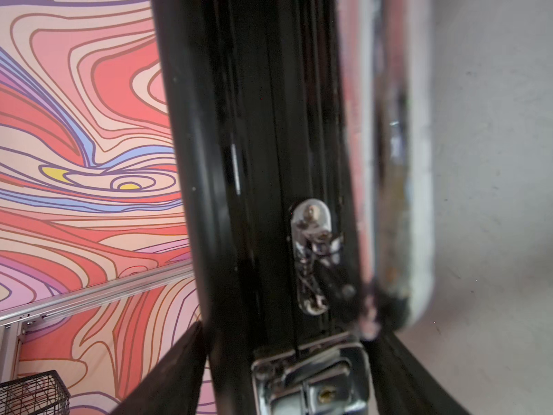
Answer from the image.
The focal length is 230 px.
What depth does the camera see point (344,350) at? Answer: ~8.2 cm
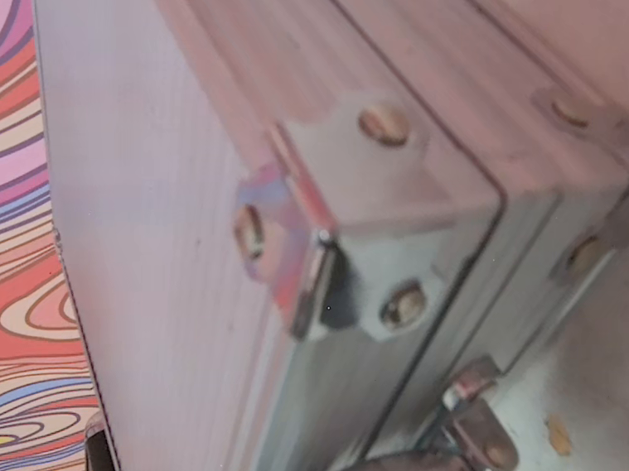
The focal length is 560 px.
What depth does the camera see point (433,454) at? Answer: ~9.7 cm
